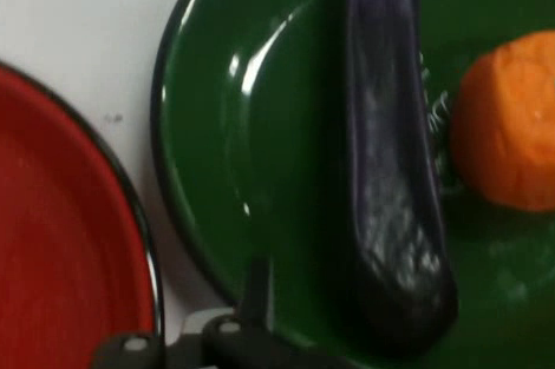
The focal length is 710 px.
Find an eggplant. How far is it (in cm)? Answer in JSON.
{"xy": [392, 160], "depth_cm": 25.6}
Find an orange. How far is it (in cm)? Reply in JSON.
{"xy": [539, 119], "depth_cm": 25.4}
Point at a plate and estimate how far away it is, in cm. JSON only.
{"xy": [250, 101], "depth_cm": 30.1}
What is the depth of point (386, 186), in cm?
25.4
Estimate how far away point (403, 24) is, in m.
0.272
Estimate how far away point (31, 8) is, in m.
0.324
